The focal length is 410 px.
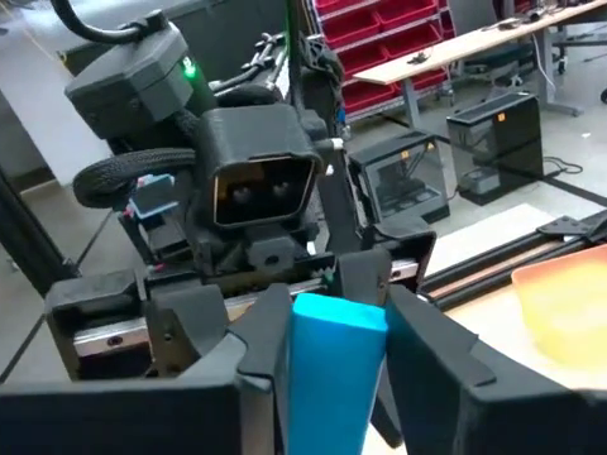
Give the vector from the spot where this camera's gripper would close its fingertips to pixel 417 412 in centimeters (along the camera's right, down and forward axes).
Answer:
(1.0, 1.5, -3.4)

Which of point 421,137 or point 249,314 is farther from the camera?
point 421,137

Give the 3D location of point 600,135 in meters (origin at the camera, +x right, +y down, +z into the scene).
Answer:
(1.994, -0.617, 2.717)

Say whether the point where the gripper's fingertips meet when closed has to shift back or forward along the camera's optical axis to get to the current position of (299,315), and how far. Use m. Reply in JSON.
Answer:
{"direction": "back", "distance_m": 0.021}

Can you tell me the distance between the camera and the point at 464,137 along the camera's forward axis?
2.335 m

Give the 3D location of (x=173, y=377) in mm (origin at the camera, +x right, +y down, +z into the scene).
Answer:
(-55, 63, 172)

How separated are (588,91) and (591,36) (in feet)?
1.472

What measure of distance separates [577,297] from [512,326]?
95 millimetres

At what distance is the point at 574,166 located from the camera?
2493 millimetres

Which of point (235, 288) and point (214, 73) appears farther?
point (214, 73)

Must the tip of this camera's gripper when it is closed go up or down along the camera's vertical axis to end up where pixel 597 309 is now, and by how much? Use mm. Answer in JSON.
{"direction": "down", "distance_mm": 89}

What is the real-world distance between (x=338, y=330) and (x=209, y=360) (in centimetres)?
3.2

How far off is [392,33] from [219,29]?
1720 millimetres

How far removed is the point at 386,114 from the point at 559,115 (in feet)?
5.503

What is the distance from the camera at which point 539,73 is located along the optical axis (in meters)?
3.371

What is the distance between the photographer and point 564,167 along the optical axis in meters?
2.514

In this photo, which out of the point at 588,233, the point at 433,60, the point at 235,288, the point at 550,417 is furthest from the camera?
the point at 433,60

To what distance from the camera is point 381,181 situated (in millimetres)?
2306

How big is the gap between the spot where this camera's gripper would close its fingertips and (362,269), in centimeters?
8.1

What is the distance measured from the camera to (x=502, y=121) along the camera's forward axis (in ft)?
7.485

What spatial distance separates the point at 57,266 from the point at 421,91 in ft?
14.560

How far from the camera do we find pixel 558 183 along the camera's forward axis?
7.831 ft

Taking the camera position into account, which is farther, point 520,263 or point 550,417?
point 520,263

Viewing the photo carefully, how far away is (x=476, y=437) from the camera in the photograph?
55 millimetres

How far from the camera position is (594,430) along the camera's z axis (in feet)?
0.118

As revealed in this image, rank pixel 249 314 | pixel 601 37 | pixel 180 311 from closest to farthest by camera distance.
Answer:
pixel 249 314 < pixel 180 311 < pixel 601 37

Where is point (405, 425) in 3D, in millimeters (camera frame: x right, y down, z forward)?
(21, 40, 82)
